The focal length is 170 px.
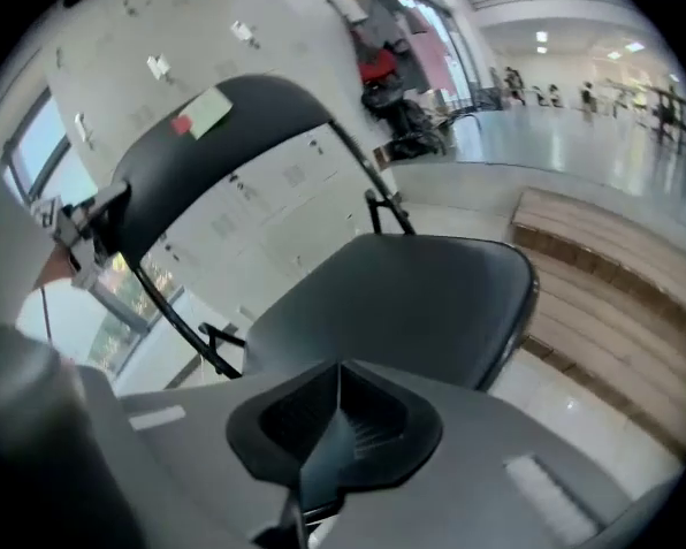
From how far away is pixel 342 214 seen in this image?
687mm

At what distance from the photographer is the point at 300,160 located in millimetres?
518

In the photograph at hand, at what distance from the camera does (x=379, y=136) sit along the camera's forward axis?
1107mm

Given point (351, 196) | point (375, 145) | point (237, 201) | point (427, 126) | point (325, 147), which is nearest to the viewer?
point (237, 201)

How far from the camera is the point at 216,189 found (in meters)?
0.412

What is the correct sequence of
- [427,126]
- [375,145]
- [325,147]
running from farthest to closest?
[375,145] → [427,126] → [325,147]

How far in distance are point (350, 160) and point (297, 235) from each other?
36.6 cm

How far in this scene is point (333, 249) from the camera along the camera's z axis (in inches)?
28.28

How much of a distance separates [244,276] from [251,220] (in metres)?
0.193

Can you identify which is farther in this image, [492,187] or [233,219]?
[492,187]

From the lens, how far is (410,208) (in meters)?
1.182

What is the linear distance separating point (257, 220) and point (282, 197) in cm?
11.3

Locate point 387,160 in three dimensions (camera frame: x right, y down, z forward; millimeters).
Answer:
(356, -914, 1228)

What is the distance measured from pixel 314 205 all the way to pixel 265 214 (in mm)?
182

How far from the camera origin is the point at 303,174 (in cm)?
54.1

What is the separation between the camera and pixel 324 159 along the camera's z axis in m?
0.560

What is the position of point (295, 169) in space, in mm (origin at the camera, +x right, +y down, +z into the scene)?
(-159, -352, 520)

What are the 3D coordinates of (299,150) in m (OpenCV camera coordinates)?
(-0.144, -0.419, 0.503)

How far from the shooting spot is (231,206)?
0.454m

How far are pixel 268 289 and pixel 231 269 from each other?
0.153m

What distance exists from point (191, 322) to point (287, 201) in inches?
39.99

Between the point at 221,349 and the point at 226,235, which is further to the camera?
the point at 221,349

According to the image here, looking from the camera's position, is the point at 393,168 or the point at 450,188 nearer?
the point at 450,188
